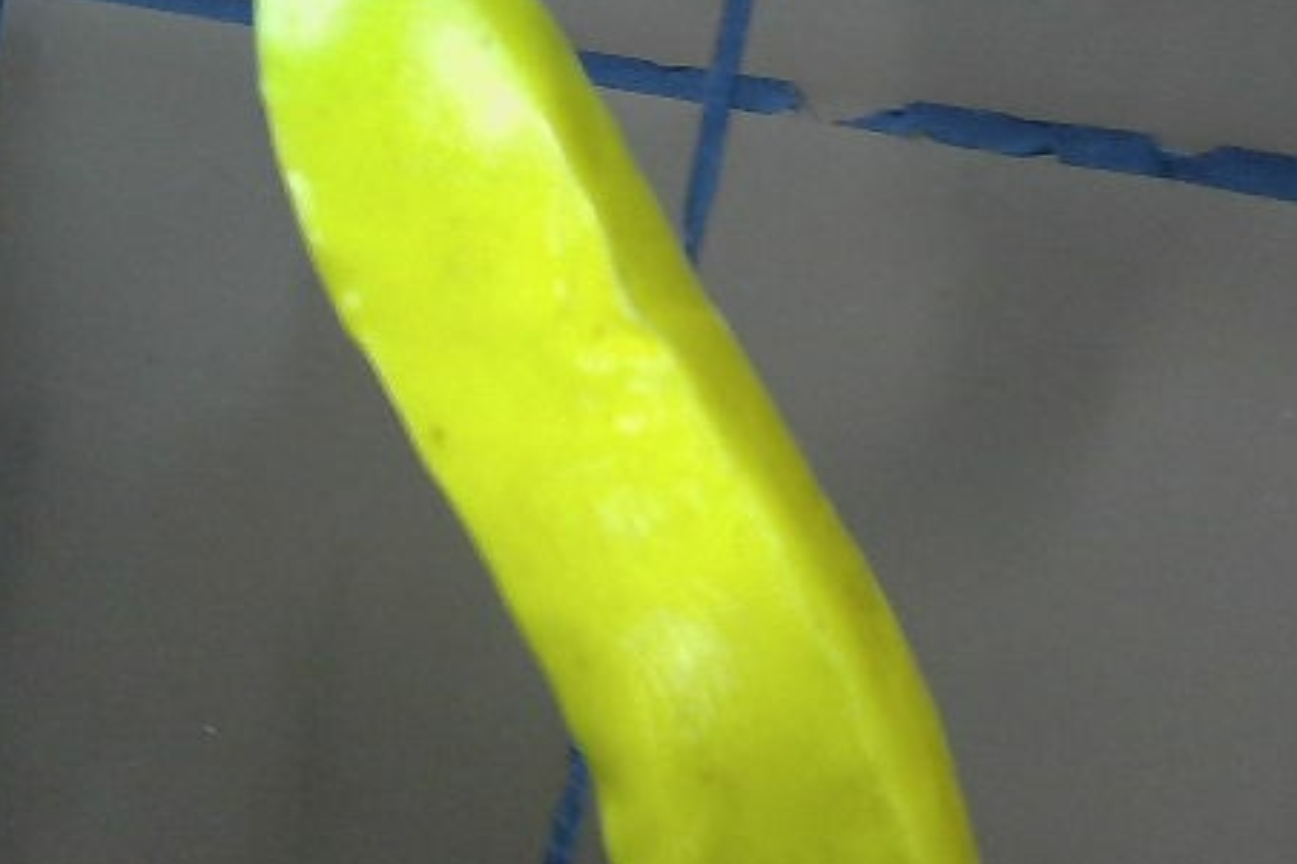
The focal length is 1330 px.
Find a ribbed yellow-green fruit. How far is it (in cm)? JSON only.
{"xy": [698, 609], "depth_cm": 13.0}
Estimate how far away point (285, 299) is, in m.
0.484
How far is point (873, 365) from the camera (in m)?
0.353
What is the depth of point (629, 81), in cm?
40.1
